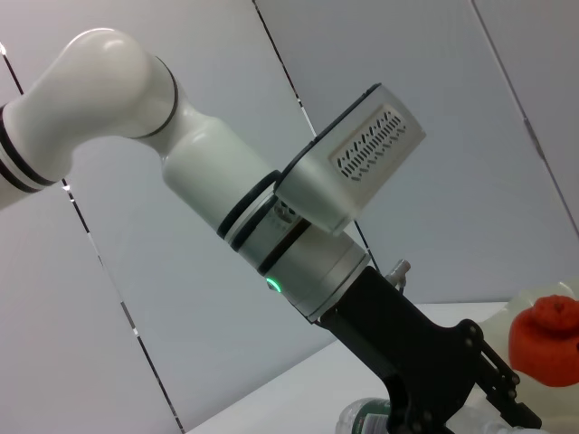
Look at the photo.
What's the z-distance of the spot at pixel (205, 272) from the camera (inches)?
From where the picture was taken, the spot at pixel (205, 272) is about 34.0 inches away.

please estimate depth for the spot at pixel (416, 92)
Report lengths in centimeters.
Seen from the camera, the spot at pixel (416, 92) lies at a depth of 70.9 centimeters.

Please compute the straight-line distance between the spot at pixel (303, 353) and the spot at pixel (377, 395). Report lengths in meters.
The distance from the spot at pixel (303, 353) to the spot at pixel (377, 395) is 0.294 meters.

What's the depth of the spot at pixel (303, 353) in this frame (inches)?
Looking through the camera, the spot at pixel (303, 353) is about 35.8 inches away.

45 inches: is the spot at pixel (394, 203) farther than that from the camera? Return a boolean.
False

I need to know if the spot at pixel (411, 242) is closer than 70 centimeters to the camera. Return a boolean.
False

